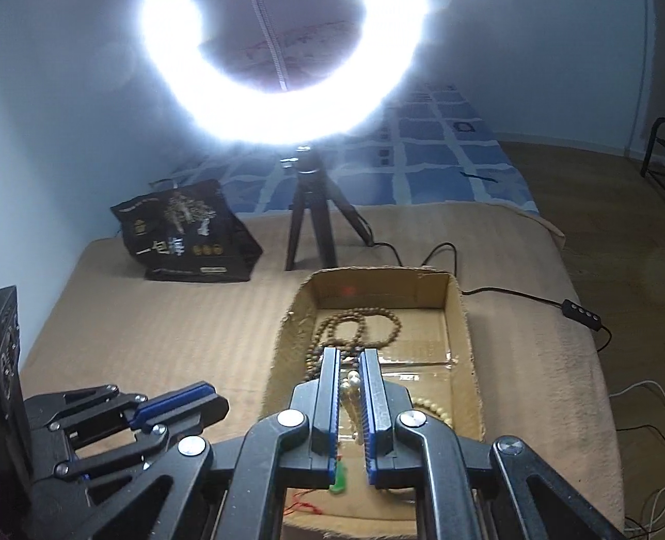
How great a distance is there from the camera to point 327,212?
0.354 meters

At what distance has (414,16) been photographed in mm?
176

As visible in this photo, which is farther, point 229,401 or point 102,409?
point 229,401

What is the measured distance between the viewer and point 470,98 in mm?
1294

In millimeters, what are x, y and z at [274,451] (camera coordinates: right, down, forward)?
(-14, 44, 67)

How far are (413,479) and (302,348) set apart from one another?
0.280 metres

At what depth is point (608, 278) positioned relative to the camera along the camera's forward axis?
2.294 ft

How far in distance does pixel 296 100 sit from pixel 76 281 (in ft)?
2.165

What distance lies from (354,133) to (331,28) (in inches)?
26.46

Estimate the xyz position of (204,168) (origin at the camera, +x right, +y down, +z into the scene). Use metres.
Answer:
(-0.389, -0.307, 0.872)

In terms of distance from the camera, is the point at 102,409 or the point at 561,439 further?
the point at 561,439

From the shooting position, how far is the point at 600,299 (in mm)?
659

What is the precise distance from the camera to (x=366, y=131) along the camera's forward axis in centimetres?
84.6

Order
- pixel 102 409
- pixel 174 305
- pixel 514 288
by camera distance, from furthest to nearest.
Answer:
1. pixel 174 305
2. pixel 514 288
3. pixel 102 409

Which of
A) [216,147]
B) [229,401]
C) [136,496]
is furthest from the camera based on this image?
[216,147]

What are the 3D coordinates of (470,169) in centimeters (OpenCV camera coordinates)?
(29.5, -21.7, 61.1)

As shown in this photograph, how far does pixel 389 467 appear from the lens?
0.220 feet

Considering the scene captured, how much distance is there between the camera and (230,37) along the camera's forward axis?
0.233 metres

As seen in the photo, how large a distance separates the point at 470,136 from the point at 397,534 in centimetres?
86.8

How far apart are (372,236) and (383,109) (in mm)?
705

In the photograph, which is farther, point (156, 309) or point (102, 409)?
point (156, 309)

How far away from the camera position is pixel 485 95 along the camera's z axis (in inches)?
49.74

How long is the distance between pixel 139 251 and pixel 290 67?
40.8cm
